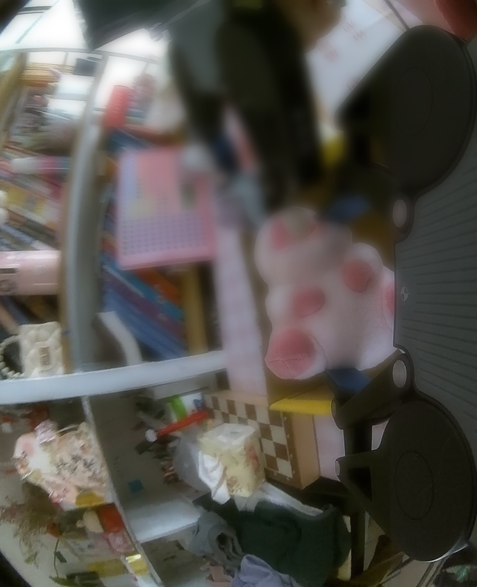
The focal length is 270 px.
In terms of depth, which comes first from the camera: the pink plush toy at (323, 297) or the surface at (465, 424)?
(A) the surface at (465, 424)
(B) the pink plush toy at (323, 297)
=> A
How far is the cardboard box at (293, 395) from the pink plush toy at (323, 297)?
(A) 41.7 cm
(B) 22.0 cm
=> B
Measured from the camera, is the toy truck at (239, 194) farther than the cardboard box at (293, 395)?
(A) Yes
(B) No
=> B
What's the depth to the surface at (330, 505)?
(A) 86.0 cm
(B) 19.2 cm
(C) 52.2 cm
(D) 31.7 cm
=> D
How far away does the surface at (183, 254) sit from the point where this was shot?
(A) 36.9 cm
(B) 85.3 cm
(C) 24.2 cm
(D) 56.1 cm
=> D
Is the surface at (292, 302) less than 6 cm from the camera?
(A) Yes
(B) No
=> B
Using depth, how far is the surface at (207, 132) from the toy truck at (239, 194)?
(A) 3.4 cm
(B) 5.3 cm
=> B
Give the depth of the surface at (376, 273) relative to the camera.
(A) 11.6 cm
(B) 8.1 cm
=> A
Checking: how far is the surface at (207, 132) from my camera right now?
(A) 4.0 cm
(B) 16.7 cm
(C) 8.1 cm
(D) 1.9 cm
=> B
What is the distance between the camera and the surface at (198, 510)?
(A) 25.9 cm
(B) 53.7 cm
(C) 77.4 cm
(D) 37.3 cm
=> B
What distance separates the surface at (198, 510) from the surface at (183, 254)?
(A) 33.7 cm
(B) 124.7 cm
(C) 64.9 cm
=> C
